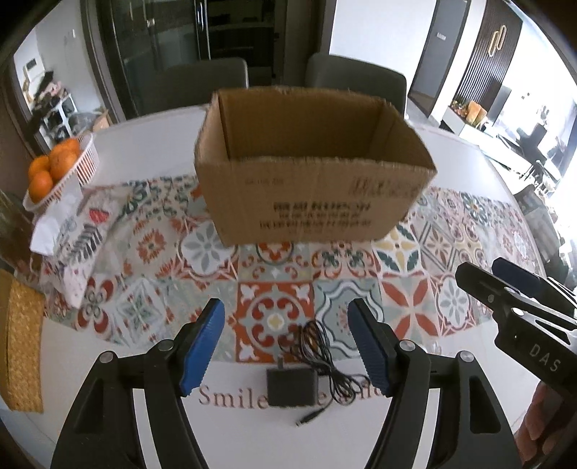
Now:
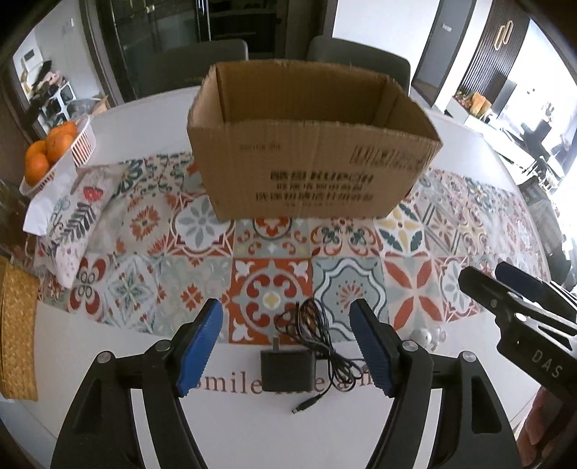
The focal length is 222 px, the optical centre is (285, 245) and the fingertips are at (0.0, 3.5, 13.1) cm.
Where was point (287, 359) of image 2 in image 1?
[291, 376]
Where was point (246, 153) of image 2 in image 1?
[250, 187]
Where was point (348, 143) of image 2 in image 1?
[346, 177]
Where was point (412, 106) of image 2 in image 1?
[408, 131]
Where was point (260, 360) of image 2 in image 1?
[266, 378]
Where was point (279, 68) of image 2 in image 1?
[279, 96]
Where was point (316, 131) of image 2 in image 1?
[317, 167]
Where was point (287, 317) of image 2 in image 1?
[291, 337]
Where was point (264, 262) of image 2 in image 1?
[267, 286]
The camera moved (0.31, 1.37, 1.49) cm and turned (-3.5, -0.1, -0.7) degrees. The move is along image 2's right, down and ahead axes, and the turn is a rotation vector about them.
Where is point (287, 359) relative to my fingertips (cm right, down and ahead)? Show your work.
Match in image 1: (291, 376)
Lens distortion: too large to triangulate
Estimated depth ≈ 18.8 cm
Right of the camera ≈ 0.1 cm
Down from the camera ≈ 10.7 cm
From the fingertips = (right, down, depth) - fingertips = (0.1, 10.7, 18.8) - (0.0, 3.5, 13.1) = (0.1, 7.2, 5.7) cm
Would closing now pinch that exact spot? no
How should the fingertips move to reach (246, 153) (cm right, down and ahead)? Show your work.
Match in image 1: (250, 187)
Lens distortion: too large to triangulate
Estimated depth ≈ 17.4 cm
Right of the camera ≈ -3.4 cm
Down from the camera ≈ -7.8 cm
From the fingertips = (right, down, depth) - fingertips = (-3.4, -7.8, 17.4) - (0.0, 3.5, 13.1) = (-3.4, -11.3, 4.3) cm
Would closing now pinch that exact spot? no
